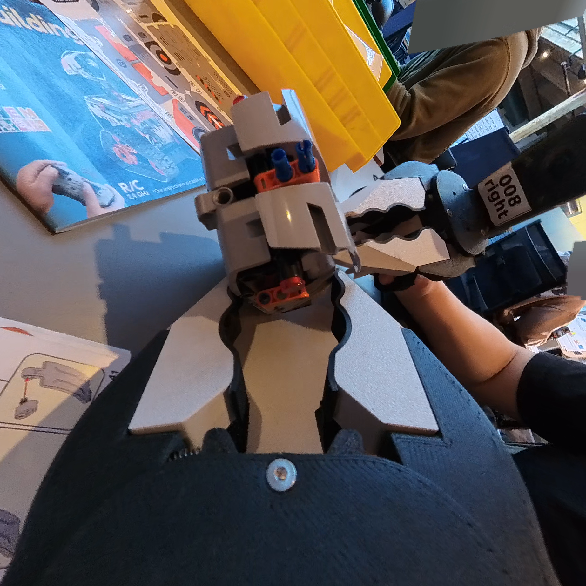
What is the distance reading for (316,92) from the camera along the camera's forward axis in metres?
0.292

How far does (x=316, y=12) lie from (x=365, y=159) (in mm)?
148

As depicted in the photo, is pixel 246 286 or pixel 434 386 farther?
pixel 246 286

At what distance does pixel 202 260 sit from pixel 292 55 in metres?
0.257

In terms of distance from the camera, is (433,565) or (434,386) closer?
(433,565)

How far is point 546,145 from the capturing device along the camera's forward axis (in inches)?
6.62

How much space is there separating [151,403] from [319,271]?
6.7cm

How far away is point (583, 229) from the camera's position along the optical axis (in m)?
4.484

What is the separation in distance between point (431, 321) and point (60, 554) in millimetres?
366

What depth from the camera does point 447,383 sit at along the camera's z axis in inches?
2.86

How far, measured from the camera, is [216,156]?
0.303ft

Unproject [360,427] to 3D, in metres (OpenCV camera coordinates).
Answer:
(0.017, 0.035, 0.066)

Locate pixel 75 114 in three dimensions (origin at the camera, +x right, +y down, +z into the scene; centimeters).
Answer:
(-11.9, -9.7, 13.8)

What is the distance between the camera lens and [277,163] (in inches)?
3.14

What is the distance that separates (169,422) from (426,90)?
3.403ft

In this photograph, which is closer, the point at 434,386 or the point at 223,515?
the point at 223,515

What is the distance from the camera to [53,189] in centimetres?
11.7

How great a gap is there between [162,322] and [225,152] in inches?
3.62

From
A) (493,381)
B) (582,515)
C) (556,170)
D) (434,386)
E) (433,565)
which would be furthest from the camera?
(493,381)

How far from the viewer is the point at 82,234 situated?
0.124 meters

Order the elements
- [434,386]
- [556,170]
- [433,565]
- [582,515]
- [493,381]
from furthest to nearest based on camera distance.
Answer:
1. [493,381]
2. [582,515]
3. [556,170]
4. [434,386]
5. [433,565]

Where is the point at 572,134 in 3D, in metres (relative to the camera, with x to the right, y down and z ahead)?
(0.164, -0.093, 0.155)

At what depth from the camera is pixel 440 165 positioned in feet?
3.523
